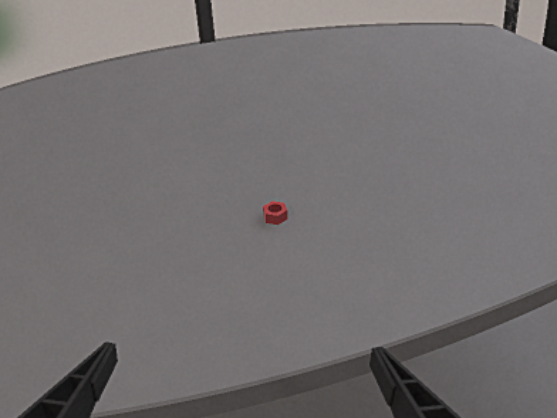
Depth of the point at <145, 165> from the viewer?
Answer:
about 46.4 cm
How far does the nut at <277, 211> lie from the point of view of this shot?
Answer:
about 38.1 cm
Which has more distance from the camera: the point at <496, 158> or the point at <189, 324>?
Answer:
the point at <496, 158>
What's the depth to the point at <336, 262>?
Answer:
about 33.0 cm
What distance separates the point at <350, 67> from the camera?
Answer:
about 70.6 cm
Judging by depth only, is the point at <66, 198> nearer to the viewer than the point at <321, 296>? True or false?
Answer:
false
